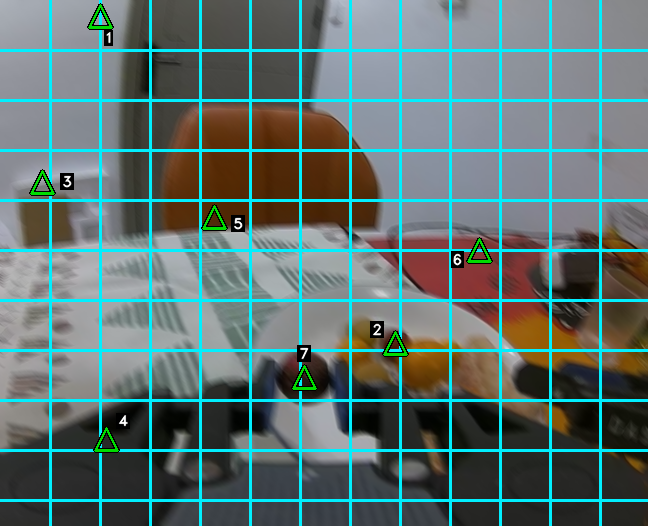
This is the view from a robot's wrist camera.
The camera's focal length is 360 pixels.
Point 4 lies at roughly 2.3 in from the camera.
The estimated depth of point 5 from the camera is 24.7 in.
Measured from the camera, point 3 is 45.1 in away.
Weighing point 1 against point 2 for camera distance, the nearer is point 2.
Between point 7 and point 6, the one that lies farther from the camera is point 6.
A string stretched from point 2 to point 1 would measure 64.3 in.
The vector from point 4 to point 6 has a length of 23.6 in.
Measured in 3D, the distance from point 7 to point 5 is 21.7 in.
